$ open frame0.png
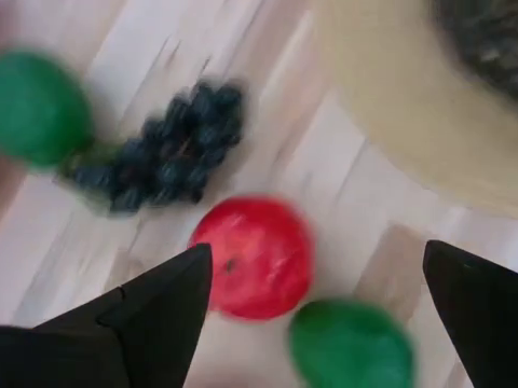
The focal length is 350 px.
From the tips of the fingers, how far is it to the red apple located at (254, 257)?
0.092 m
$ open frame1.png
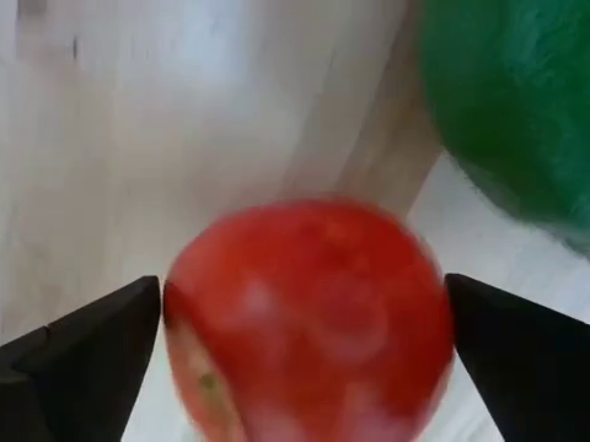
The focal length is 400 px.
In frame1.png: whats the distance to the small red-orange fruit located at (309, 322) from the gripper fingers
0.028 m
